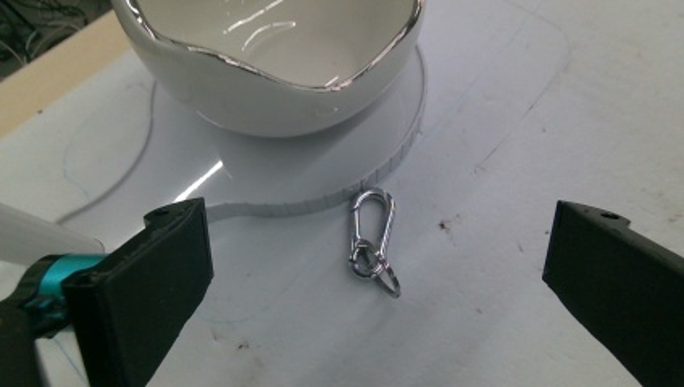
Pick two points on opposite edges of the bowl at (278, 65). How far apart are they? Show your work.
Physical span: about 10.6 cm
Edge pixels: (149, 68), (400, 68)
Apparent span = 400 - 149 = 251 px
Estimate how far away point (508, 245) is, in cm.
17.6
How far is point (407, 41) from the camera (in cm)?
14.8
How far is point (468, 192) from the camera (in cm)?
18.9
